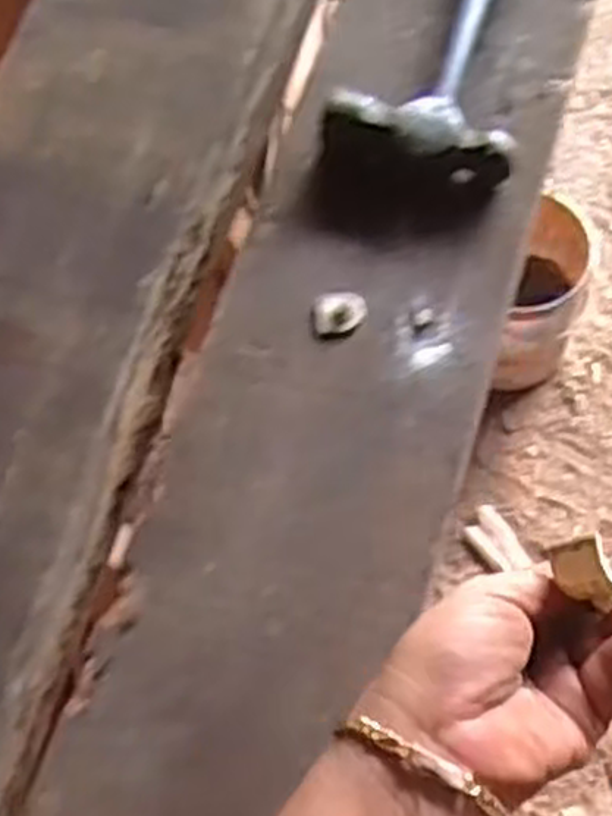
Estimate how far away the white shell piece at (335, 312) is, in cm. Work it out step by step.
Edge pixels: (311, 315), (367, 315)
Actual span ≈ 2.8 cm
Span in pixels = 367 - 311 = 56 px
Focal length ≈ 1130 px
Distance = focal length · actual span / span in pixels = 1130 · 2.8 / 56 = 56.5 cm
